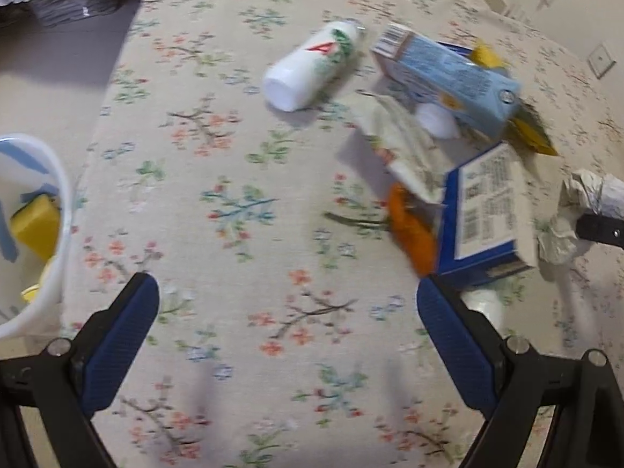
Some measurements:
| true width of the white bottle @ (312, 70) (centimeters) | 4 |
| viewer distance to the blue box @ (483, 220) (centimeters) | 17 |
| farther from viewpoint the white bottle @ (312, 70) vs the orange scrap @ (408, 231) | white bottle |
